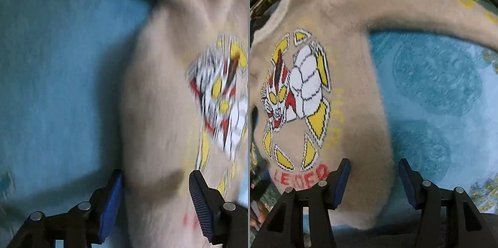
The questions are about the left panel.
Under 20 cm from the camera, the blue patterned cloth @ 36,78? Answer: Yep
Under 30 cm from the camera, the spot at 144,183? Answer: Yep
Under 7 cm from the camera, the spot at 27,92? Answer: Nope
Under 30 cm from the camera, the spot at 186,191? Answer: Yep
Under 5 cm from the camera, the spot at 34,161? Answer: Nope
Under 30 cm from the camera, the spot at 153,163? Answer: Yep
